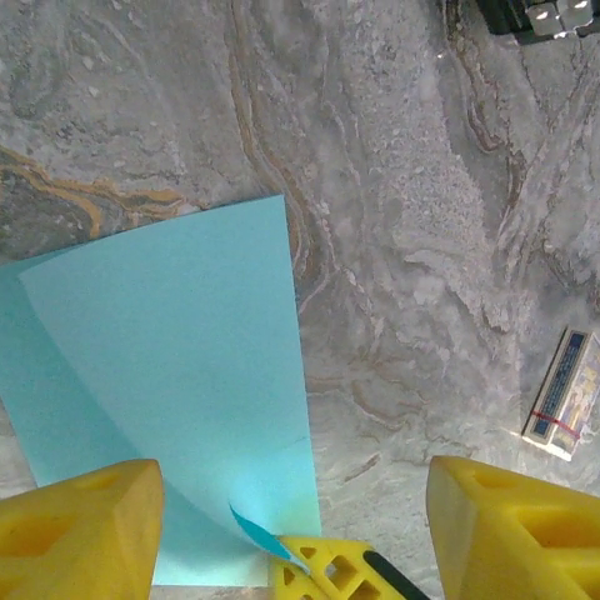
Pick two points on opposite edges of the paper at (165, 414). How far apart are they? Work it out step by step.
Real size ≈ 10.1 cm
Edges: (23, 450), (302, 381)
Size in pixels = √((302 − 23)² + (450 − 381)²) = 287 px
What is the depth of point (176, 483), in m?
0.171
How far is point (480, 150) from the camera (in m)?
0.242
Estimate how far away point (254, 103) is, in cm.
15.8
